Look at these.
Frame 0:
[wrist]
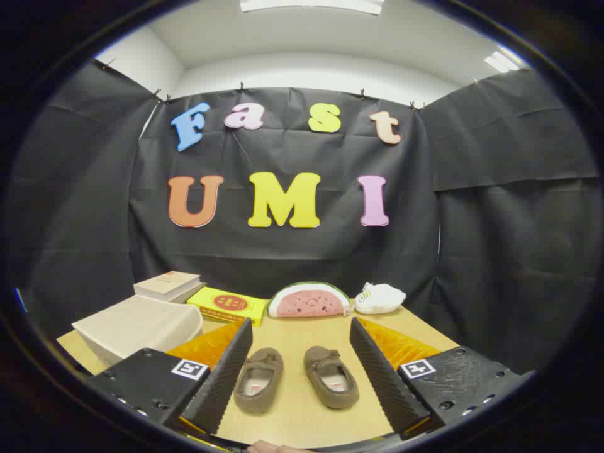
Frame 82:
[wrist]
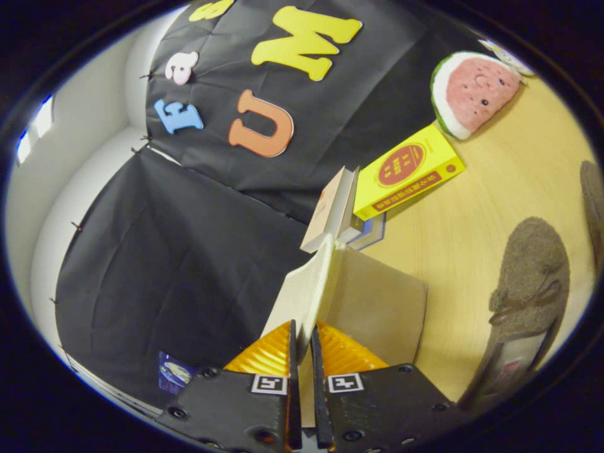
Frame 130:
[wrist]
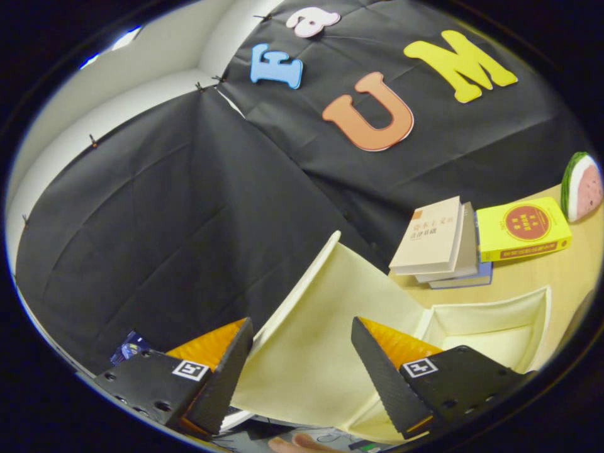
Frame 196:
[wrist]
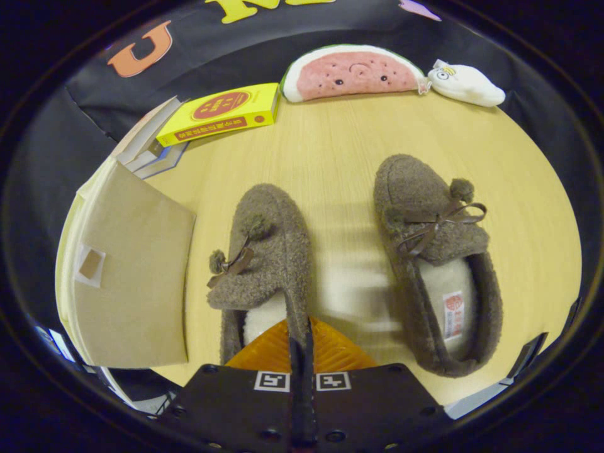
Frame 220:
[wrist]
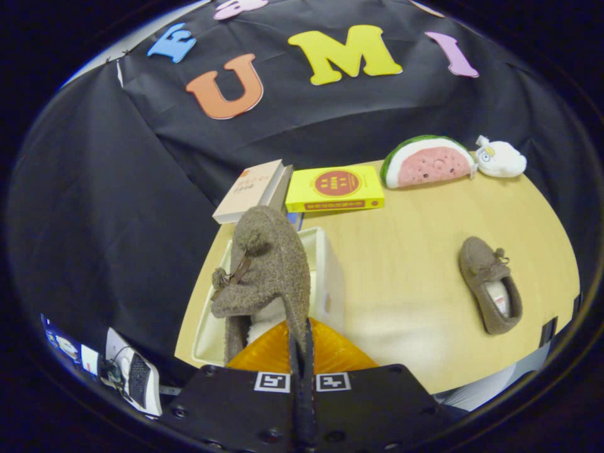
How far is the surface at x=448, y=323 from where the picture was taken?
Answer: 24.0 centimetres
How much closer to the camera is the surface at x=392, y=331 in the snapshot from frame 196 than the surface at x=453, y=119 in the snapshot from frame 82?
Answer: 9.5 centimetres
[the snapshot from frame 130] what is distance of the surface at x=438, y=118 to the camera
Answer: 48.0 centimetres
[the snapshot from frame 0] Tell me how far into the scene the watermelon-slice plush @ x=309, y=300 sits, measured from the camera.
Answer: 65.5 centimetres
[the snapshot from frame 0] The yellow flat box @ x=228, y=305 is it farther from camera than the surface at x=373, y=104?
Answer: no
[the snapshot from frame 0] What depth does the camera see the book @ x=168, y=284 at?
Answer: 61.6 centimetres
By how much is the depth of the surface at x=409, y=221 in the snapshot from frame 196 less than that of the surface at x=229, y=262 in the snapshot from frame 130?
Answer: 66.2 centimetres
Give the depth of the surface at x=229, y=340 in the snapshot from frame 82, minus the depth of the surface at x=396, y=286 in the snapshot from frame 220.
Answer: 50.1 centimetres
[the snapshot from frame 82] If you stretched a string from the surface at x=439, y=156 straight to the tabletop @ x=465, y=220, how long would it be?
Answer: 15.0 centimetres
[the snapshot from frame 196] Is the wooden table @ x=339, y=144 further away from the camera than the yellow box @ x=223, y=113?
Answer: no
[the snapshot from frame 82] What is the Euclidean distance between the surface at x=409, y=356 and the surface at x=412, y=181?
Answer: 32.9 centimetres
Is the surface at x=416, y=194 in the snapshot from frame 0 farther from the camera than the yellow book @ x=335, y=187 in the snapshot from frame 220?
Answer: yes
